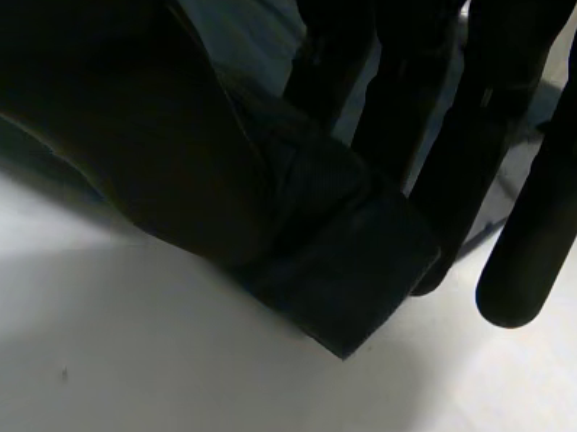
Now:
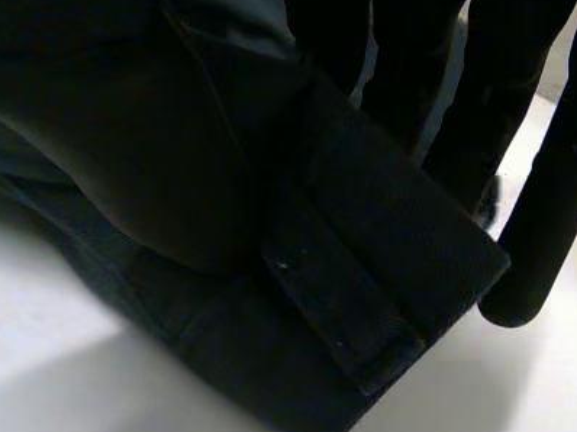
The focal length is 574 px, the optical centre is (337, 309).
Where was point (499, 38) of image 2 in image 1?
on the gripper
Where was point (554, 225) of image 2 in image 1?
moved
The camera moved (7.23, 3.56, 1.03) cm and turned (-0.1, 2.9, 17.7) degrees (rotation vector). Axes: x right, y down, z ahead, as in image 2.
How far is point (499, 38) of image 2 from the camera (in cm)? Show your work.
Match in image 1: it moves with the camera, so can't triangulate
Estimated depth ≈ 11.9 cm
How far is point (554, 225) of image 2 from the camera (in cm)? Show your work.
Match in image 1: it moved, so can't triangulate
Estimated depth ≈ 12.1 cm
